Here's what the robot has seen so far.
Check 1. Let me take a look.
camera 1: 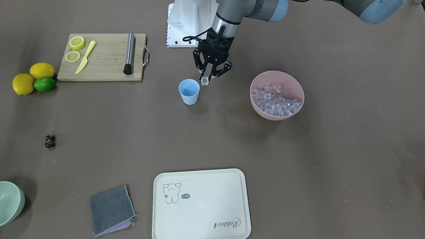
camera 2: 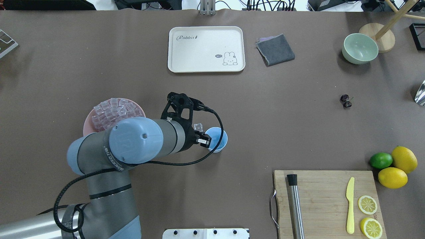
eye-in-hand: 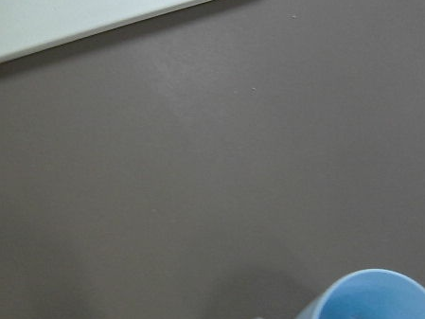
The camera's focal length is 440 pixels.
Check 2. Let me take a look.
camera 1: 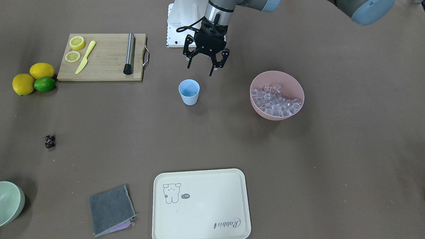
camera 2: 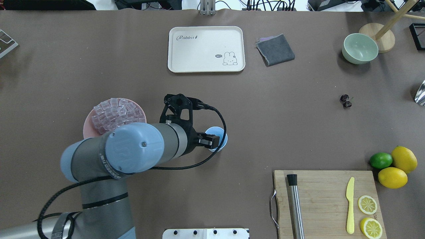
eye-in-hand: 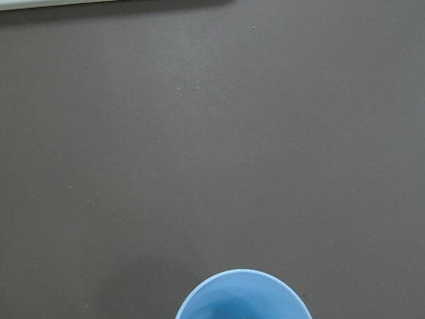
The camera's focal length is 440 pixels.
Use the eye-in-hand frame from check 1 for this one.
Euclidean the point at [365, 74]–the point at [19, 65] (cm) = 28.6
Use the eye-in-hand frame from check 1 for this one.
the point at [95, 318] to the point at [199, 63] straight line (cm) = 21.0
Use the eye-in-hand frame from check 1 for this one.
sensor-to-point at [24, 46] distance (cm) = 34.7
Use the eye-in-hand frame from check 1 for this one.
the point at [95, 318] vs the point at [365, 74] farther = point at [365, 74]
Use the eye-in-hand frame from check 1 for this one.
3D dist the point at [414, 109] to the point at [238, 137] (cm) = 15.8
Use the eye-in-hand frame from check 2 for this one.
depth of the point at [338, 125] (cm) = 38.3
